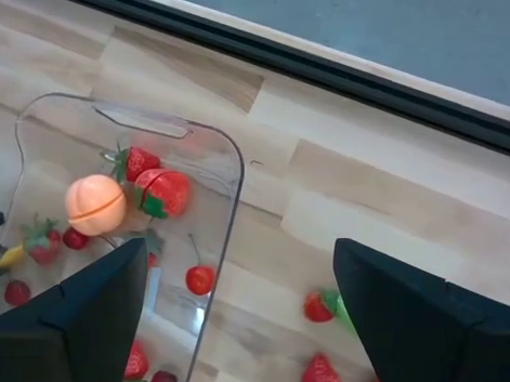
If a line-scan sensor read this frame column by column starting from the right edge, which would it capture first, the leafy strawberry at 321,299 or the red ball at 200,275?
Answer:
the leafy strawberry
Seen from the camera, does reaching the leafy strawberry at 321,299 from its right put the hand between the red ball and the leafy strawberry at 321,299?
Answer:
no
